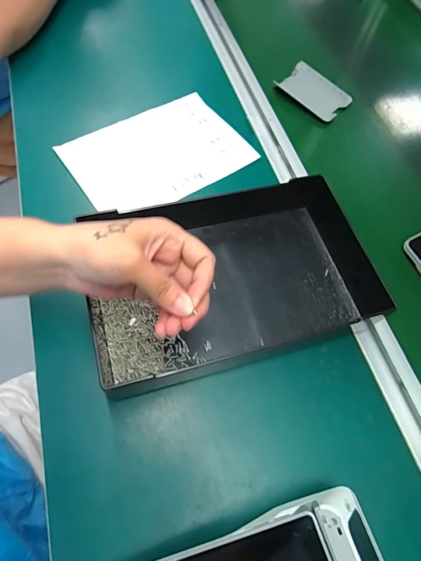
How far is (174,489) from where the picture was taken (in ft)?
0.92

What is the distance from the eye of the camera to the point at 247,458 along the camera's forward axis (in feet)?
0.98

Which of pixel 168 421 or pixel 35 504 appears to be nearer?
pixel 168 421

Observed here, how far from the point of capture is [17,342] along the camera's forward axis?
1007 mm

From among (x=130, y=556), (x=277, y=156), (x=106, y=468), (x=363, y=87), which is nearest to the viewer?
(x=130, y=556)

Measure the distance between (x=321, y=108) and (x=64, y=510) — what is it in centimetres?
55.6

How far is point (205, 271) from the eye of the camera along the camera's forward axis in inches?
9.88

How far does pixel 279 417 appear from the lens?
12.40 inches

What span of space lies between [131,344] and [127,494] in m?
0.12

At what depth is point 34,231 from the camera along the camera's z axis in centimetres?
23.9

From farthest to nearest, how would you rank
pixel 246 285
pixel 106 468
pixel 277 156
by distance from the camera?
pixel 277 156, pixel 246 285, pixel 106 468

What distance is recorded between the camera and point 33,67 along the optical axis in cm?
55.1

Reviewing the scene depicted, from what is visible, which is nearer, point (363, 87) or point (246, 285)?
point (246, 285)

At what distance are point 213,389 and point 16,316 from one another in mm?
906

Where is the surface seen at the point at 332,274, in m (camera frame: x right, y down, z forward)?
(0.129, -0.006, 0.376)

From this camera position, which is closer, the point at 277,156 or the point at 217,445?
the point at 217,445

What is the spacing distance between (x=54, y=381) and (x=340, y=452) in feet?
0.82

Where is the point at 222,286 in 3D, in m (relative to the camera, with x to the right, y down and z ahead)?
(0.013, 0.006, 0.360)

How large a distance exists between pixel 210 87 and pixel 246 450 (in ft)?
1.73

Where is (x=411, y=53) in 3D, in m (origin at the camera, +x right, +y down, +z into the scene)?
(0.507, -0.573, 0.895)

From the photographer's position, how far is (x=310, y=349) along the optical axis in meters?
0.34

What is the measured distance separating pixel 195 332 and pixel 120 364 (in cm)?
7.3

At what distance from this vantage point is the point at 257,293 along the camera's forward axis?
0.36 metres
